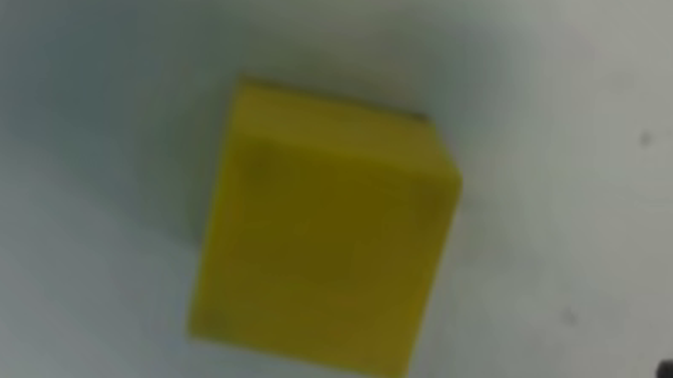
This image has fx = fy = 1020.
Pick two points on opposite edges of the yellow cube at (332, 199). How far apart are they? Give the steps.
Actual span ≈ 4.3 cm
Endpoints: (297, 359), (355, 102)
Apparent span = sqrt((355 - 297)^2 + (359 - 102)^2) = 263 px
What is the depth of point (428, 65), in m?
0.169
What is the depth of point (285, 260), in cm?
15.0
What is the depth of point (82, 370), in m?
0.188
